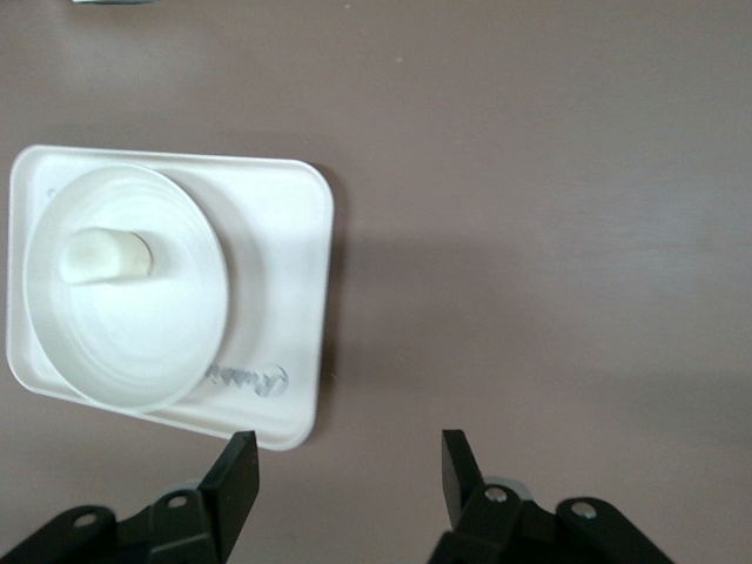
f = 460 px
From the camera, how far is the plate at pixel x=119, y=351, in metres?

Its depth is about 0.392 metres.

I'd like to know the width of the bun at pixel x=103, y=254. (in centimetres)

It measures about 4.0 centimetres.

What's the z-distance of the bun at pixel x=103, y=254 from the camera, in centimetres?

Approximately 33.9 centimetres.

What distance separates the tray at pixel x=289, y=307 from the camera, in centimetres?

Approximately 35.0 centimetres.

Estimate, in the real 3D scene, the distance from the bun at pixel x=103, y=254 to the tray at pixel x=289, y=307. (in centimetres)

Roughly 14.4 centimetres.

